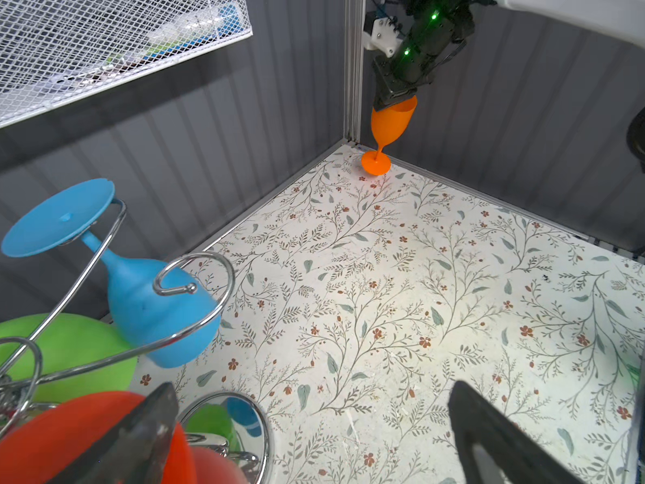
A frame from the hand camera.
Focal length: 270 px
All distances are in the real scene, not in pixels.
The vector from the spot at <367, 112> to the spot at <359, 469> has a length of seventy-nine centimetres.
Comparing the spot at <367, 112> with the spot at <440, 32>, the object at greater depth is the spot at <367, 112>.
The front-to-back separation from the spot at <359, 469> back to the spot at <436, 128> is thirty-six centimetres.
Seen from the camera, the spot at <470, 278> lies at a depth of fifty-two centimetres.
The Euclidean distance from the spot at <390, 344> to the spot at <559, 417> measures twenty-three centimetres.
